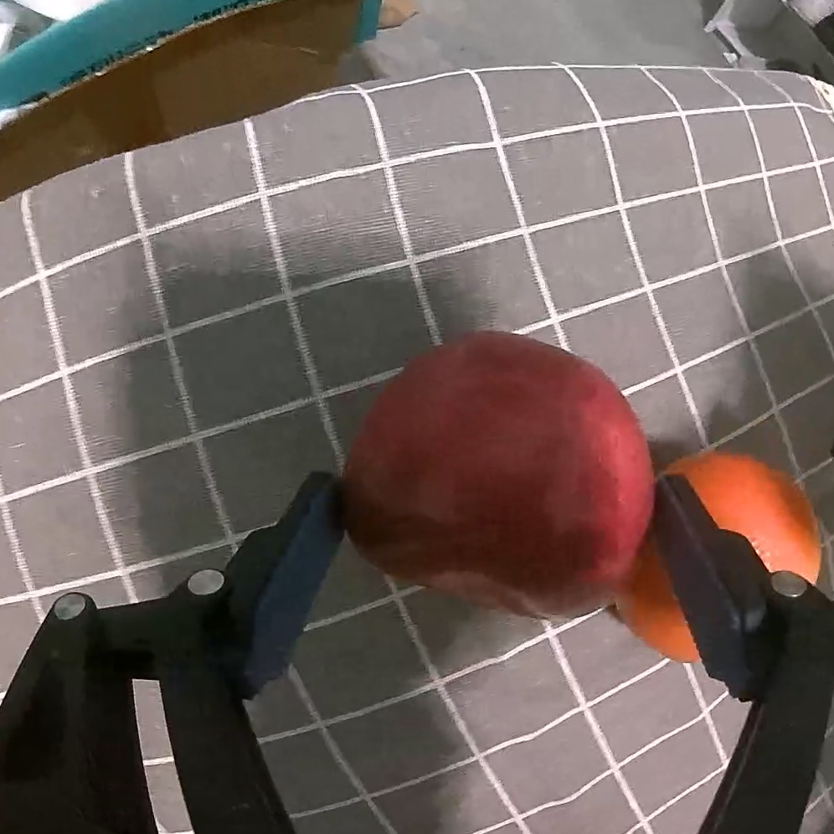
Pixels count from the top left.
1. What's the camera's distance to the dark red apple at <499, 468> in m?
0.091 metres
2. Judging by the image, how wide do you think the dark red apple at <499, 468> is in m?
0.063 metres
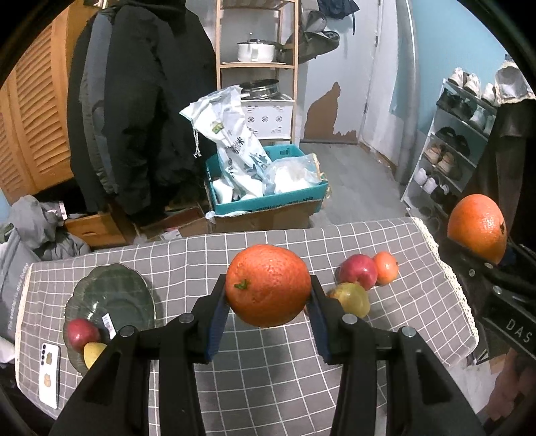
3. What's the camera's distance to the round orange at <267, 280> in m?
0.090 metres
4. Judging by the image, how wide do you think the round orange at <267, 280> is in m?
0.043 metres
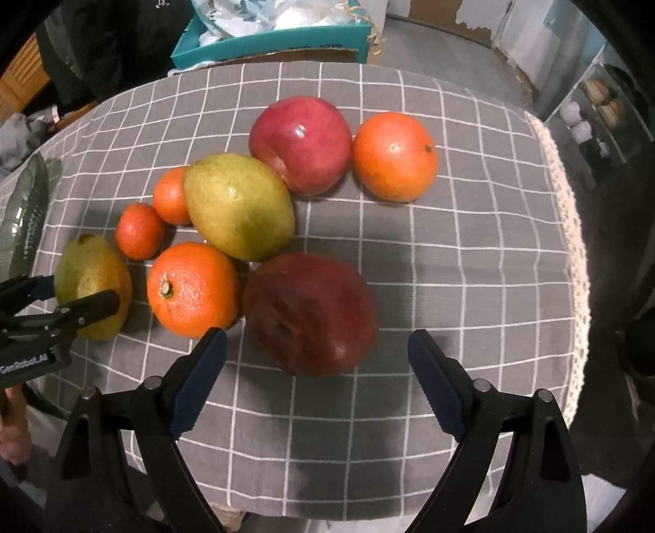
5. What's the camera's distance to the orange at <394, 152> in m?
0.143 metres
